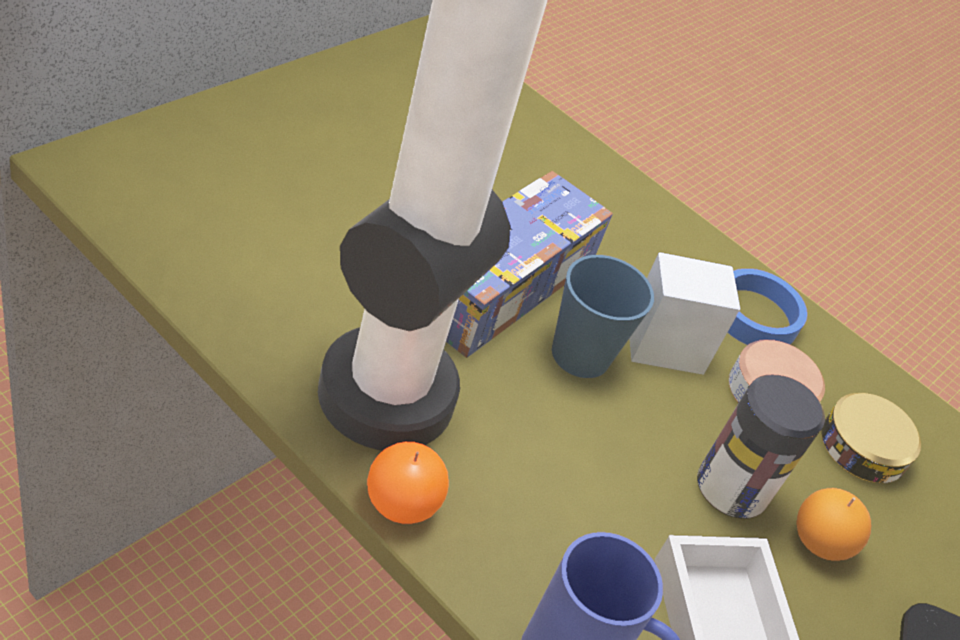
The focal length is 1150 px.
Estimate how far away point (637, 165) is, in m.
2.738
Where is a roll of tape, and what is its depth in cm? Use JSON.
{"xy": [778, 296], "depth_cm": 119.5}
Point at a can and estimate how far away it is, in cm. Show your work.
Position in the image: (760, 445)
Opposite edges: (717, 509), (801, 383)
Size in pixels = sqrt((801 - 717)^2 + (509 - 383)^2) = 151 px
Actual size: about 13.2 cm
Depth = focal length * actual size / size in pixels = 1150 * 13.2 / 151 = 100.5 cm
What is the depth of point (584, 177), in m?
1.276
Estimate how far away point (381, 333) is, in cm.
89.3
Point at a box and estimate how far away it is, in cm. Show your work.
Position in the image: (685, 314)
Opposite edges: (675, 369), (697, 260)
Size in pixels = sqrt((697 - 675)^2 + (369 - 260)^2) = 111 px
Actual size: about 10.7 cm
Depth = focal length * actual size / size in pixels = 1150 * 10.7 / 111 = 110.9 cm
